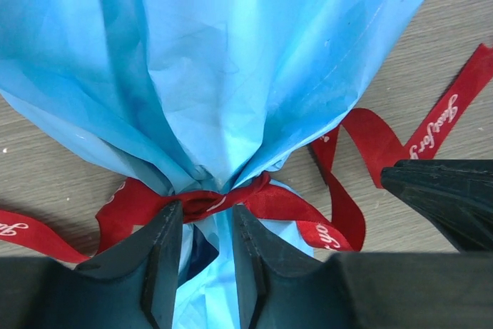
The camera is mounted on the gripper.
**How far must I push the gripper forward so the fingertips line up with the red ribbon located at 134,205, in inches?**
approximately 0.2 inches

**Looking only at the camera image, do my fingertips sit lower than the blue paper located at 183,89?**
yes

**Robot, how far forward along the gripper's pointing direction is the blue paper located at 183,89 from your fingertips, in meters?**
approximately 0.018 meters

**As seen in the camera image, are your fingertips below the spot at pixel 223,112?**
yes

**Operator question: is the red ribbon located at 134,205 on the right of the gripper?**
no

